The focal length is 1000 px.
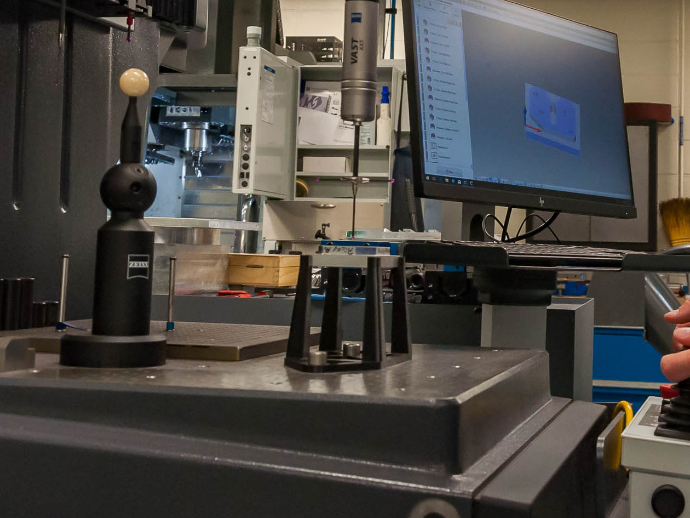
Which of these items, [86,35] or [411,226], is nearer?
[86,35]

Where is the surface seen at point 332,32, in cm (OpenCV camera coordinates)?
(-10, -175, 762)

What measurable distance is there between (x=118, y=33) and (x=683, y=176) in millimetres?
6583

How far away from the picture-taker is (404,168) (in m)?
3.58

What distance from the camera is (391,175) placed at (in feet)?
14.0

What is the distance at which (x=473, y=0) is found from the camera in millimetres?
1660

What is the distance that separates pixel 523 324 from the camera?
131 centimetres

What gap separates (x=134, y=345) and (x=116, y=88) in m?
0.47

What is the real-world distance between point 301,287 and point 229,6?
4.45 metres

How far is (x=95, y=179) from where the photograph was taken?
103cm

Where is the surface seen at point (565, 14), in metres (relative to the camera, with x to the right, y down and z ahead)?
(1.60, -1.78, 7.18)

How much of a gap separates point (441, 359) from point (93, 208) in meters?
0.43

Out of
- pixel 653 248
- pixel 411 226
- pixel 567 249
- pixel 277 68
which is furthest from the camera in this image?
pixel 653 248

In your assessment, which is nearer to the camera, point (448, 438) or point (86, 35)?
point (448, 438)

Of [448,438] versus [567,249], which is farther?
[567,249]

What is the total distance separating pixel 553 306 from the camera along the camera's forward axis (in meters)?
1.36

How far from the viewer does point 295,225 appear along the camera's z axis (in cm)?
431

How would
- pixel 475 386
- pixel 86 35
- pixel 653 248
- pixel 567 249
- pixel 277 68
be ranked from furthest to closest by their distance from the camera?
pixel 653 248, pixel 277 68, pixel 567 249, pixel 86 35, pixel 475 386

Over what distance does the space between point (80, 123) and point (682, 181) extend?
664 cm

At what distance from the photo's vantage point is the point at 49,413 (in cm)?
58

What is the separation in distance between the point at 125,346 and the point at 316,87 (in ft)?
12.6

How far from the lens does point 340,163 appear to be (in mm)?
4430

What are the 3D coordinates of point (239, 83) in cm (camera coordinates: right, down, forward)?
(-38, -63, 356)
